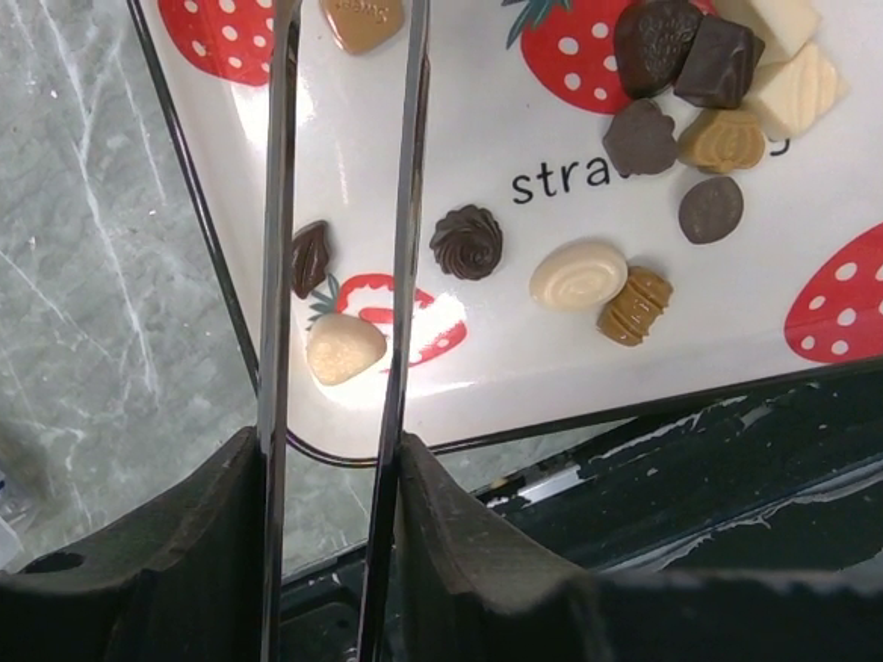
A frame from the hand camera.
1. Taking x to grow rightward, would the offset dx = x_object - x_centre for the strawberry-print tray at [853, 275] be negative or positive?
Positive.
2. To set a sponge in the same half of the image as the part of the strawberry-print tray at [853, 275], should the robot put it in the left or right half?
Right.
